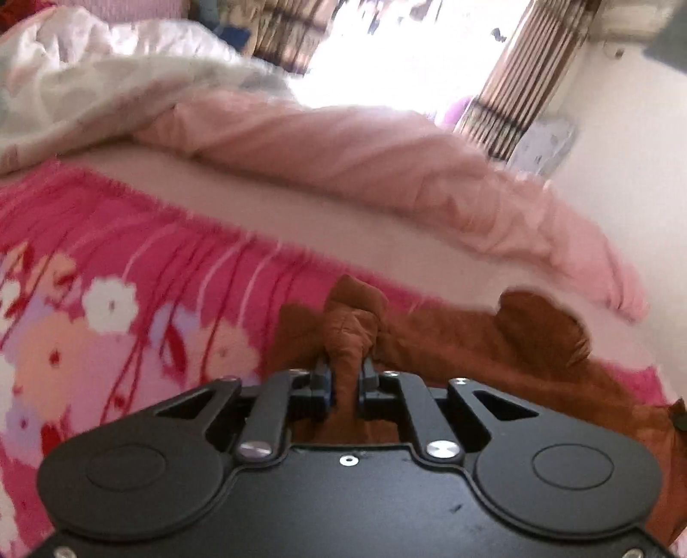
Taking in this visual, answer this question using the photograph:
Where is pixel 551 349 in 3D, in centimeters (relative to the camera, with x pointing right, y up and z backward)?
(21.1, -7.5, -28.4)

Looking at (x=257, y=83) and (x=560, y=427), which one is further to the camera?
(x=257, y=83)

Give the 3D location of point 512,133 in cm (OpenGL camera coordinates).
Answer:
(115.1, 103.5, -191.7)

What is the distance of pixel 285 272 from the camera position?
0.943 ft

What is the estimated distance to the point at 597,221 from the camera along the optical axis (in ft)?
4.699

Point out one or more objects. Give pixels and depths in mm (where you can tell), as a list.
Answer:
- large brown garment [507,339]: 290 mm
- rolled pink quilt [352,159]: 450 mm
- white quilt [77,86]
- pink flowered blanket [107,309]: 176 mm

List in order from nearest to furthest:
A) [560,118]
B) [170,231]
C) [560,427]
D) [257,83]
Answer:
[560,427] < [170,231] < [257,83] < [560,118]

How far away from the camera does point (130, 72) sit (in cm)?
32.1

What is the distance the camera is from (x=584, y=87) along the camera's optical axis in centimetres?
158.0

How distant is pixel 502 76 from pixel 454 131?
1780 mm

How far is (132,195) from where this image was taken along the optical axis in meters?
0.281

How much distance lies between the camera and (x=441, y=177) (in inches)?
20.26

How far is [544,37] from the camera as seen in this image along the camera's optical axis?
144.2 centimetres

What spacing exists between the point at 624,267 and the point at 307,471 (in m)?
0.951

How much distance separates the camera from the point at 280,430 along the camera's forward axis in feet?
0.218

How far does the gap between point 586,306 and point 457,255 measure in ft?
1.291

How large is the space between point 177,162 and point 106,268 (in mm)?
258

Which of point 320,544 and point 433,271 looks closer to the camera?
point 320,544
